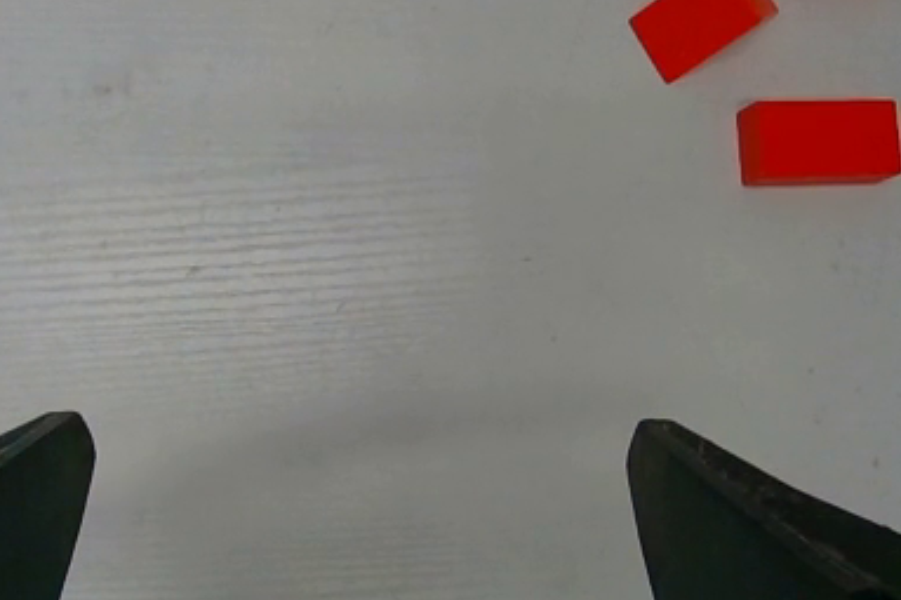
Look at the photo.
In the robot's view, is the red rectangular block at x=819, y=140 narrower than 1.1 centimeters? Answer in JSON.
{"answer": false}
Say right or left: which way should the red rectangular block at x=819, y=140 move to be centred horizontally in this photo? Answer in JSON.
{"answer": "left"}
